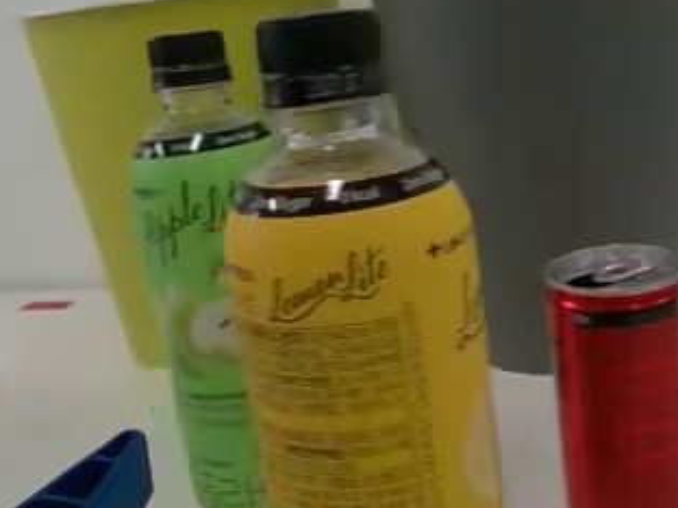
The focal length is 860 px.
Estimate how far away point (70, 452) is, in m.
0.447
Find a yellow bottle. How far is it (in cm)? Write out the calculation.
Location: (377, 415)
Edge pixels: (258, 426), (489, 385)
Span in the image = sqrt((489 - 258)**2 + (426 - 385)**2) = 235 px
True span ~ 5.9 cm
Depth = focal length * true span / span in the image = 860 * 5.9 / 235 = 21.6 cm
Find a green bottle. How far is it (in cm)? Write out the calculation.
Location: (203, 272)
Edge pixels: (199, 502), (201, 33)
Span in the image = sqrt((201 - 199)**2 + (502 - 33)**2) = 469 px
True span ~ 20.0 cm
Depth = focal length * true span / span in the image = 860 * 20.0 / 469 = 36.7 cm
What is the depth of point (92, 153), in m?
0.506
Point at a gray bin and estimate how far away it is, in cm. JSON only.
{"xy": [574, 113], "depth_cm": 42.9}
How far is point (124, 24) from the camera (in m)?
0.466
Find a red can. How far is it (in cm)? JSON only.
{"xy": [624, 391], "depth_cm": 30.2}
